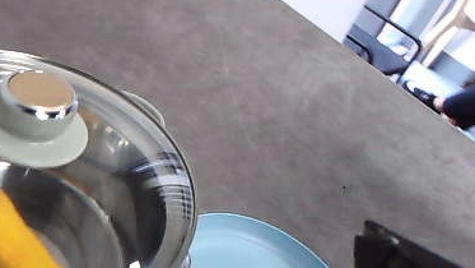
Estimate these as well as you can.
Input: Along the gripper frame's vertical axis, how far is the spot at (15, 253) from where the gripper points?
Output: down: 133mm
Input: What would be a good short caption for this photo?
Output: Pot lid and blue dish on grey surface
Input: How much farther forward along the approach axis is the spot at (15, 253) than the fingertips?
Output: roughly 201mm
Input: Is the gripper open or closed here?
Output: Can't tell from this view
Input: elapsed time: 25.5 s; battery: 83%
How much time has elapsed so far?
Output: 25.5 seconds have elapsed.
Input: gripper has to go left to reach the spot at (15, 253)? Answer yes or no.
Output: yes
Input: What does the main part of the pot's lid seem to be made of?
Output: It seems to be made of clear glass with a shiny metal rim.
